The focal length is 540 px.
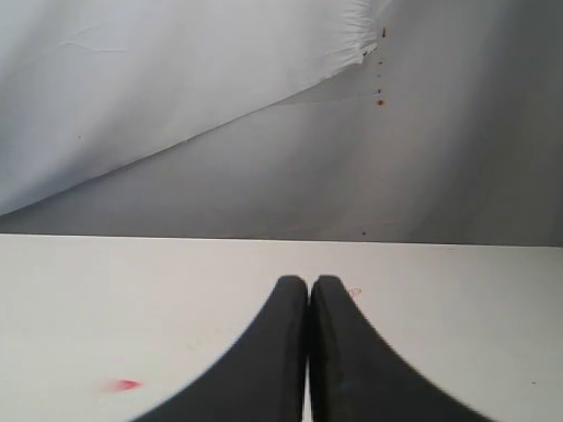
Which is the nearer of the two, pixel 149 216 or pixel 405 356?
pixel 405 356

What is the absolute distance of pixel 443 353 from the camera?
1.639ft

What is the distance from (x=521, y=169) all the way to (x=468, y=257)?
0.356 m

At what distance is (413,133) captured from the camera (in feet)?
3.122

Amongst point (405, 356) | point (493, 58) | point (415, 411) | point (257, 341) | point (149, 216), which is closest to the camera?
point (415, 411)

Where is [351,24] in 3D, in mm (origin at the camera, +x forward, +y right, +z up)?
(892, 116, 312)

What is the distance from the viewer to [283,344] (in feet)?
0.285

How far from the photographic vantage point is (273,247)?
2.340 ft

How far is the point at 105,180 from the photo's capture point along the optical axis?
103.3cm

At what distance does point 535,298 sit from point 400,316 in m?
0.162

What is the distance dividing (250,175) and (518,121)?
0.487m

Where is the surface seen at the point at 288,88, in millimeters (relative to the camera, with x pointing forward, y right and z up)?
(941, 13, 216)

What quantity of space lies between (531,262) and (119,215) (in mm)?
735

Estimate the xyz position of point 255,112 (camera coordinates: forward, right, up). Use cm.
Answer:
(96.2, -4.6, 17.7)

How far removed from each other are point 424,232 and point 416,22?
38.2cm

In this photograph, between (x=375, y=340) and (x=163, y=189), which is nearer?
(x=375, y=340)

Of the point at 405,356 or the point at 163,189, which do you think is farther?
the point at 163,189

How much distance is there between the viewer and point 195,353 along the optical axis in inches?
19.73

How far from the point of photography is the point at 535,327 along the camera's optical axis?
1.779 ft

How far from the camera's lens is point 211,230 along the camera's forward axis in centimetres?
105.3

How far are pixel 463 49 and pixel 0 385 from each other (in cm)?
80.3

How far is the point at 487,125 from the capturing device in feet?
3.068

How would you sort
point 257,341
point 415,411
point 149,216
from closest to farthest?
point 415,411
point 257,341
point 149,216
